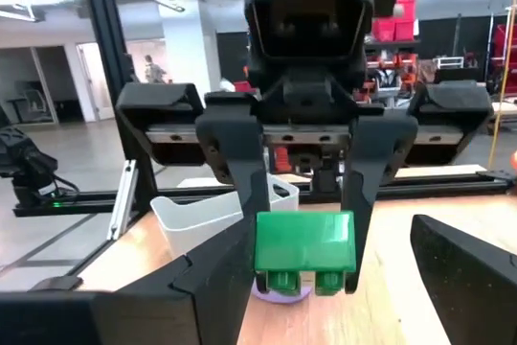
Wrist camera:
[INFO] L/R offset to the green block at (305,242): Left: 1.0 cm.
